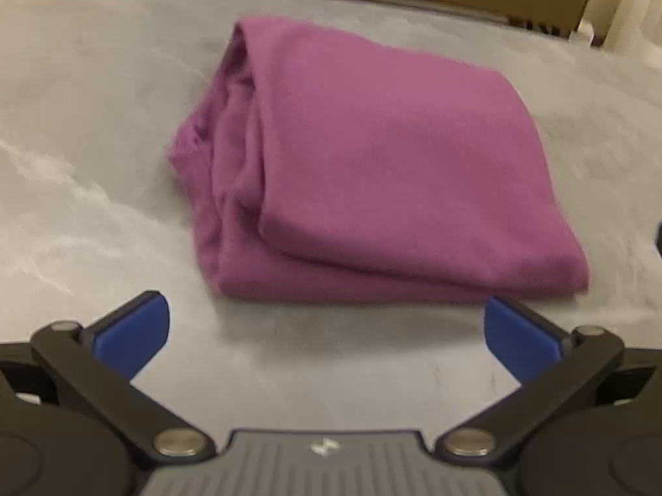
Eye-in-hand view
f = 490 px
- Set the gripper width for the purple garment: how wide is it in centimetres? Return JSON.
- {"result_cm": 21.7}
- From where this photo was taken, how far away is the purple garment in centimetres? Return JSON.
- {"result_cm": 22.9}
